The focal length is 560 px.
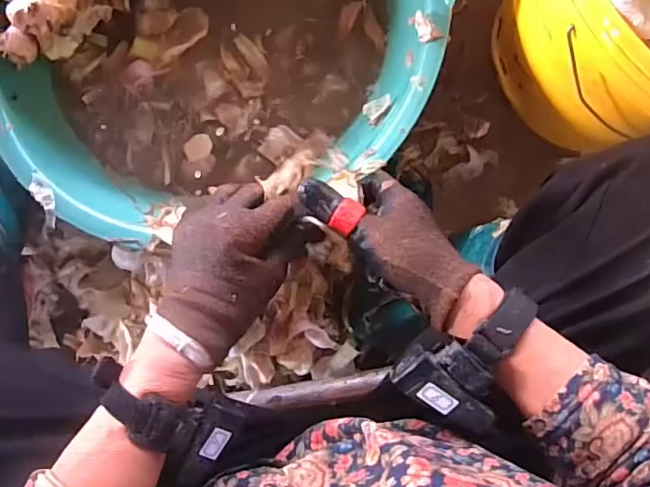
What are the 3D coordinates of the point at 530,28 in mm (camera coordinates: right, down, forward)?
(206, -210, 496)

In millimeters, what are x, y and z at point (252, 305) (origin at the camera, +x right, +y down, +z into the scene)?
(-47, 41, 361)

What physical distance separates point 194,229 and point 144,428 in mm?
136

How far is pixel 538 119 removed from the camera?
2.045ft

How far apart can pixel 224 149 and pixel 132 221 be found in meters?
0.144

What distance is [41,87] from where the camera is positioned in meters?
0.616

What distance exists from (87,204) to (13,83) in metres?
0.199

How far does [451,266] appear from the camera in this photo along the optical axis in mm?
347

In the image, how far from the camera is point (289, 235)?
39.3 centimetres

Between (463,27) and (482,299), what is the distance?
0.465 m

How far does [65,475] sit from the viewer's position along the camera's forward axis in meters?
0.319

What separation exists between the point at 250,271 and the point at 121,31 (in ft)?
1.459

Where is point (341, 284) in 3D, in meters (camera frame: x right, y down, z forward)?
(0.021, 0.051, 0.684)

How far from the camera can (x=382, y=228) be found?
0.364 metres

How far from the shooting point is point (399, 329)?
61.4 cm

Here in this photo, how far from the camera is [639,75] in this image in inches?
13.86

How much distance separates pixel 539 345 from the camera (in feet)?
1.096
